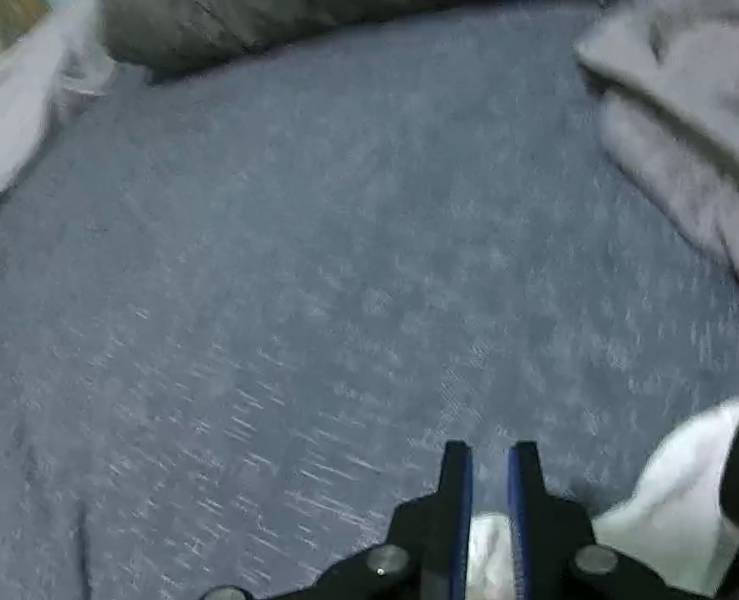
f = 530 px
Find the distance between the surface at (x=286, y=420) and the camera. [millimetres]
246 mm
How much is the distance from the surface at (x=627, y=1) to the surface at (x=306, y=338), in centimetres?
34.3 cm
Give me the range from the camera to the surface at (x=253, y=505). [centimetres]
22.6 cm
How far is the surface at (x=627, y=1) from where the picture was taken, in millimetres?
324 mm
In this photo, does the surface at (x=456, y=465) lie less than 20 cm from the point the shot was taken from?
yes
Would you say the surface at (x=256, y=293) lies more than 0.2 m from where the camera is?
yes
